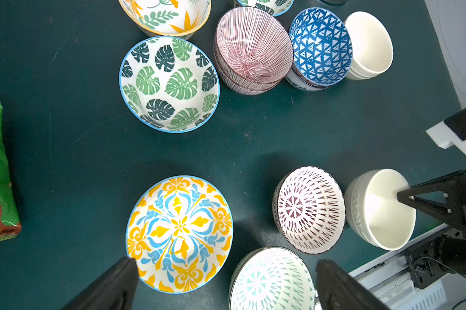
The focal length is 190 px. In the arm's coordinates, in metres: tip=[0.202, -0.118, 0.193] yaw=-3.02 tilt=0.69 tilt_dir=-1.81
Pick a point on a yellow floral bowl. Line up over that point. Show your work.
Yellow floral bowl: at (178, 233)
Where the gripper would land: (191, 223)
Offset right in the image ≈ -0.016 m
Offset up in the image ≈ -0.011 m
Image right, in the arm's axes = (cos(yaw), sin(yaw)) = (cos(-3.02), sin(-3.02)) = (-0.993, -0.121)
Image up, in the arm's axes = (-sin(yaw), cos(yaw)) = (0.121, -0.993)
Move = offset right * image right + offset up * image up = -0.016 * (-0.993, -0.121) + (-0.011) * (0.121, -0.993) = (0.015, 0.013) m
Goal = tip + move = (0.202, -0.118) + (0.015, 0.013) = (0.217, -0.105) m
Distance to move = sqrt(0.015^2 + 0.013^2) = 0.01985 m
Lined up before moving (within 0.02 m)? 0.01985 < 0.02, so yes
